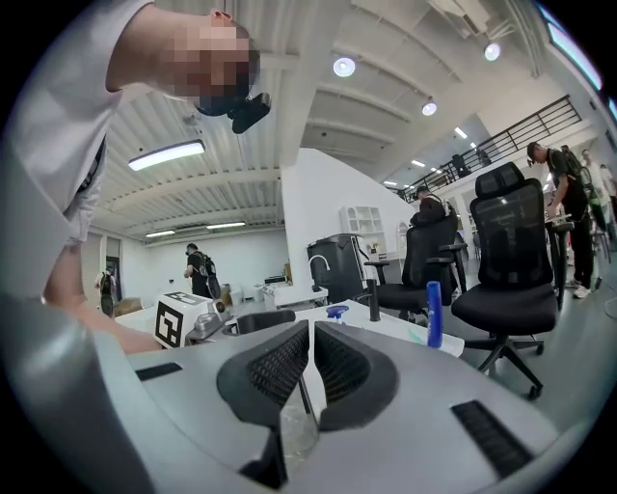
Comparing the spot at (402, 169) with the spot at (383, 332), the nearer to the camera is the spot at (383, 332).
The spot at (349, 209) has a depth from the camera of 10.2 ft.
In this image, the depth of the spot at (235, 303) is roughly 14.6 ft.
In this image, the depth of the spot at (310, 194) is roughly 10.0 ft.
